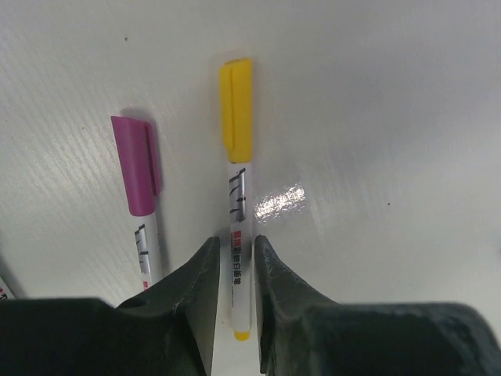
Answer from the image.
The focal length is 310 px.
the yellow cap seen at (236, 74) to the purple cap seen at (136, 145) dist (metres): 0.05
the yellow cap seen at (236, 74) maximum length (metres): 0.04
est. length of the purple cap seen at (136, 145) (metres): 0.04
